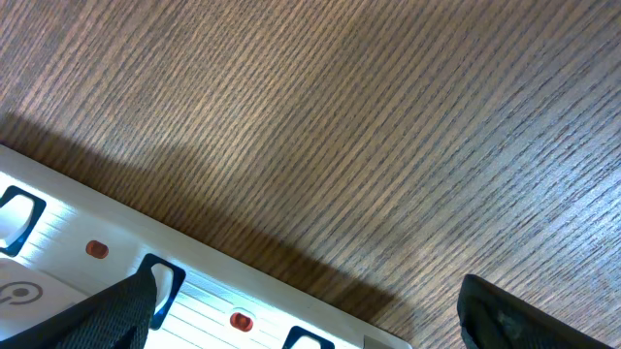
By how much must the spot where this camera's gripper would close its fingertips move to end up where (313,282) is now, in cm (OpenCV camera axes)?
(0.3, 0.6, 2.3)

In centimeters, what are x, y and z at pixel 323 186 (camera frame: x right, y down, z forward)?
(0.6, 0.5, 11.2)

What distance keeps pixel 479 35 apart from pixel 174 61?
0.340 feet

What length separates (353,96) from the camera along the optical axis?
0.106 meters

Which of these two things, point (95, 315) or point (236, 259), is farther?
point (236, 259)

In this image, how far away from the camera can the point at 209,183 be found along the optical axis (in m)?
0.117

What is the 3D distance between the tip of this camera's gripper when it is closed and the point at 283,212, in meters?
0.030

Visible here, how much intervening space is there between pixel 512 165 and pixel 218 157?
0.331ft

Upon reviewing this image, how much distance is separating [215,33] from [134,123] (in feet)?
0.149

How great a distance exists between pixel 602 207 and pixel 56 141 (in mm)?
197

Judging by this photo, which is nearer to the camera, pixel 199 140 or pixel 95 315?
pixel 95 315

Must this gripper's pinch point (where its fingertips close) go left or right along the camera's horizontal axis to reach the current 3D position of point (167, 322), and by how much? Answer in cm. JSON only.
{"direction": "left", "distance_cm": 4.7}

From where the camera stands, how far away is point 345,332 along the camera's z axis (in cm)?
10.7

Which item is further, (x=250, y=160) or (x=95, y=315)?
(x=250, y=160)

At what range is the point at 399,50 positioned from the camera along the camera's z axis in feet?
0.336

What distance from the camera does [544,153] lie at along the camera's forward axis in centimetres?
10.1

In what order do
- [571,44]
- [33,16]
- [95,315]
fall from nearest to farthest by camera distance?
[95,315], [571,44], [33,16]

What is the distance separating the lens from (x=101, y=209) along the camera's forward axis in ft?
0.367

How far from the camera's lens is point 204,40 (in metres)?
0.110

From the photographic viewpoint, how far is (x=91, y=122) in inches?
4.71

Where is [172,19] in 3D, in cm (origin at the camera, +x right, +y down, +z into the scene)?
(-4.8, -5.4, 11.1)

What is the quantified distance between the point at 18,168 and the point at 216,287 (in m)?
0.086

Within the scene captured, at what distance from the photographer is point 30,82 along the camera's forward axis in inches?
4.75

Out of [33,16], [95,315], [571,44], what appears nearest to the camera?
[95,315]

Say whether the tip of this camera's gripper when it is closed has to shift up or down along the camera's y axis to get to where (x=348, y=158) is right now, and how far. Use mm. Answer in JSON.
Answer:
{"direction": "up", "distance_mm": 40}

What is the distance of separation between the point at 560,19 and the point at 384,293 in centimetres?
10.5

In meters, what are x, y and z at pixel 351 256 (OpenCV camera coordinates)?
(0.016, 0.030, 0.114)
